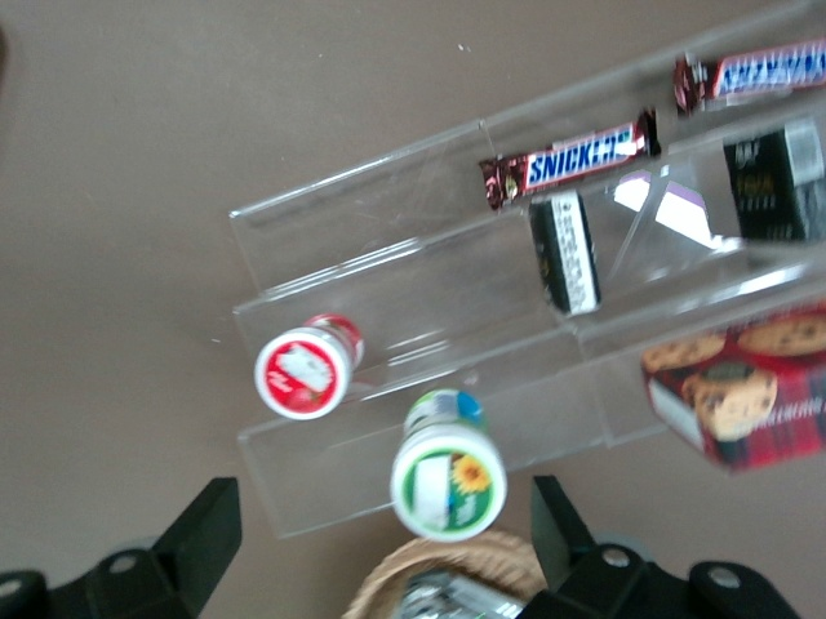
Q1. If the robot's rightward approach in the camera view was meant to end in line with the red-labelled bottle near column 305, row 372, which error did it make, stopped short or overshot?
A1. Overshot

Q2. To crop the red-labelled bottle near column 305, row 372 out of the photo while keeping the green gum, which edge should you trim from: bottom or top?
A2. Top

Q3. If the green gum stays put and the red-labelled bottle near column 305, row 372 is nudged so they touch, which way is the red-labelled bottle near column 305, row 372 nudged, left or right, as the camera sees it?
A3. Right

